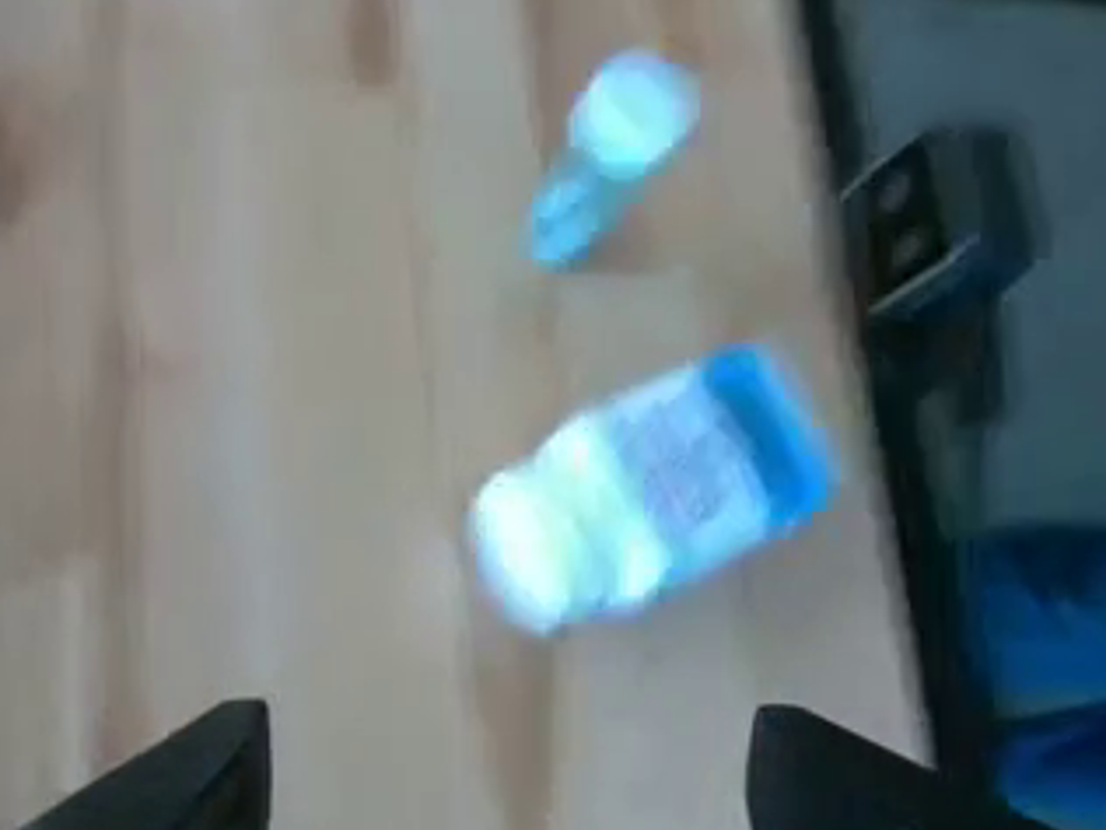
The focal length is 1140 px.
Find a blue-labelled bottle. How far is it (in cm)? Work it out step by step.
Location: (635, 117)
Edge pixels: (568, 134), (638, 186)
Apparent size = √((638 − 568)² + (186 − 134)²) = 87 px
Actual size ≈ 2.2 cm
Depth = focal length × actual size ÷ apparent size = 1140 × 2.2 ÷ 87 = 28.8 cm
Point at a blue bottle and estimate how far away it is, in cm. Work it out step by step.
Location: (680, 471)
Edge pixels: (483, 577), (806, 409)
Apparent size = √((806 − 483)² + (577 − 409)²) = 364 px
Actual size ≈ 9.5 cm
Depth = focal length × actual size ÷ apparent size = 1140 × 9.5 ÷ 364 = 29.8 cm
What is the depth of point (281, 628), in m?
0.291
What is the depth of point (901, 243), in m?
0.329
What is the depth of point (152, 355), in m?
0.300
